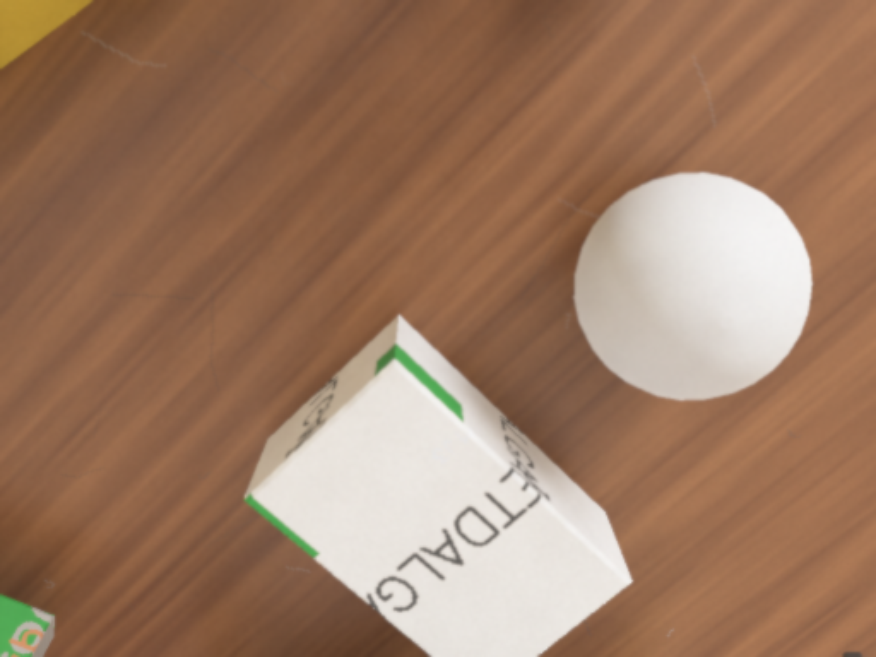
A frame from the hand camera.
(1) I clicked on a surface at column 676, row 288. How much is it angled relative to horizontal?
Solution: 25 degrees
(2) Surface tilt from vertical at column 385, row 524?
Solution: 90 degrees
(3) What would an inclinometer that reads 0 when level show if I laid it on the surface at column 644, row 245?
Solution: 51 degrees
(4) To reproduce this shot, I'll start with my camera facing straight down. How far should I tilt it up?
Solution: 19 degrees
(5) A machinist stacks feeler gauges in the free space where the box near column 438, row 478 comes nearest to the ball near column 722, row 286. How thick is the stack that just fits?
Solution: 2.5 centimeters
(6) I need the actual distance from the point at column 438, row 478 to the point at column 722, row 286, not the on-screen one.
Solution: 6.0 centimeters
